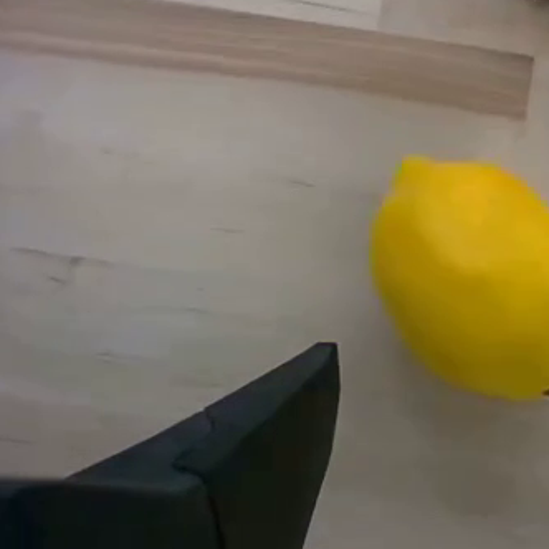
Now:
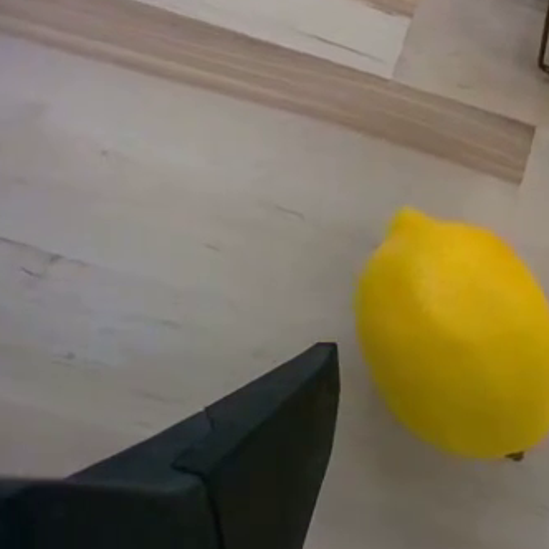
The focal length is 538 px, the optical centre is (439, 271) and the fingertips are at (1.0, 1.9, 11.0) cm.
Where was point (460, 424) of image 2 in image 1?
[488, 362]
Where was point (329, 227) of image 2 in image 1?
[339, 192]
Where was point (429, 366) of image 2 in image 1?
[449, 310]
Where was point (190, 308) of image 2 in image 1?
[214, 293]
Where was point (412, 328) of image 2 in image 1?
[427, 276]
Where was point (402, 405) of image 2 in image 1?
[428, 354]
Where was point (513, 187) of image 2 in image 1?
[518, 124]
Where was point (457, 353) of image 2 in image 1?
[476, 292]
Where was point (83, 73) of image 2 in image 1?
[73, 75]
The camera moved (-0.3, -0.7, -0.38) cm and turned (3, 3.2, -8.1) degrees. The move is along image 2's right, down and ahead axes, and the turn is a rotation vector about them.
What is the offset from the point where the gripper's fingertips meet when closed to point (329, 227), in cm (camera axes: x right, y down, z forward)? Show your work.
Same point in image 1: (339, 192)
Lens distortion: small
Without the rotation = (339, 192) rotated by (-3, -3.2, 8.1) degrees = (319, 204)
Parallax in y = 204 - 227 = -23 px
Pixels from centre = 204 - 271 = -67 px
Depth = (focal length * move down - pixels from centre * move ahead) / parallax = (538 * (-0.7) - (-67) * (-0.38)) / (-23) = (-376.6 - 25.46) / (-23) = -402.06 / (-23) = 17.5 cm
Right of the camera = (x - centre x) * depth / focal length = (329 - 439) * 17.5 / 538 = -3.6 cm
Down from the camera = (y - centre y) * depth / focal length = (227 - 271) * 17.5 / 538 = -1.4 cm
From the fingertips = (right, down, depth) - fingertips = (-3.6, -1.4, 17.5) - (1.0, 1.9, 11.0) = (-4.6, -3.3, 6.5) cm
Between the fingers? no
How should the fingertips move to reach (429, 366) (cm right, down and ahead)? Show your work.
Same point in image 1: (449, 310)
Lens distortion: small
Without the rotation = (449, 310) rotated by (-3, -3.2, 8.1) degrees = (411, 337)
Parallax in y = 337 - 366 = -29 px
Pixels from centre = 337 - 271 = 66 px
Depth = (focal length * move down - pixels from centre * move ahead) / parallax = (538 * (-0.7) - 66 * (-0.38)) / (-29) = (-376.6 - (-25.08)) / (-29) = -351.52 / (-29) = 12.1 cm
Right of the camera = (x - centre x) * depth / focal length = (429 - 439) * 12.1 / 538 = -0.2 cm
Down from the camera = (y - centre y) * depth / focal length = (366 - 271) * 12.1 / 538 = 2.1 cm
From the fingertips = (right, down, depth) - fingertips = (-0.2, 2.1, 12.1) - (1.0, 1.9, 11.0) = (-1.2, 0.2, 1.1) cm
Between the fingers? maybe
